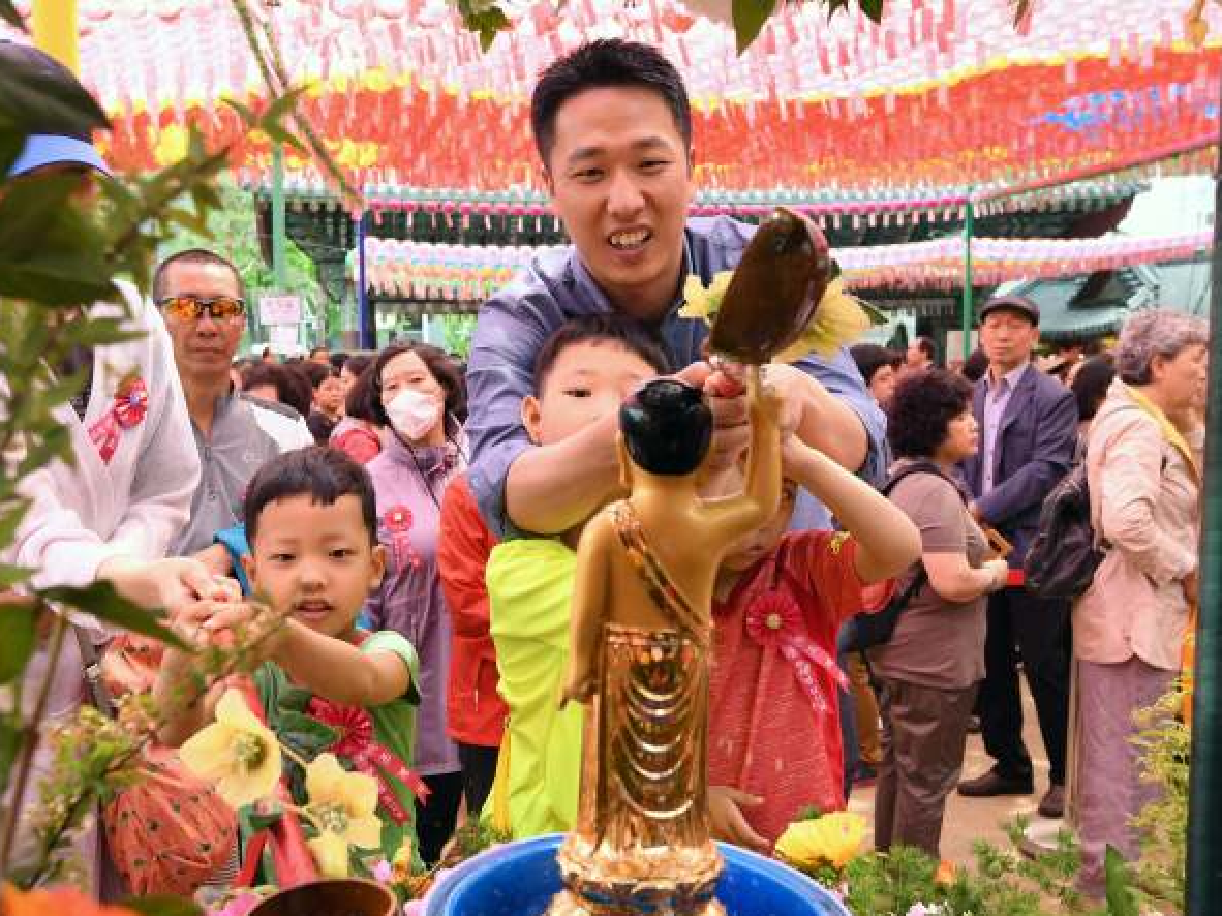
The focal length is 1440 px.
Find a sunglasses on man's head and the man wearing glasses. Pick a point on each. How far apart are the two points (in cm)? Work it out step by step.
Sunglasses on man's head: at (199, 309), depth ≈ 238.6 cm
Man wearing glasses: at (214, 398), depth ≈ 247.7 cm
Difference across the image ≈ 13.8 cm
Depth difference = 247.7 − 238.6 = 9.1 cm
Straight-line distance = √(difference across the image² + depth difference²) = √(13.8² + 9.1²) = 16.5 cm
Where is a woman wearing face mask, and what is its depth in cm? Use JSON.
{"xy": [414, 551], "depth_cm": 271.0}
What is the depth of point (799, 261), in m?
1.155
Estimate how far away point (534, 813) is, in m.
1.645
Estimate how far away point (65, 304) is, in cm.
93.8
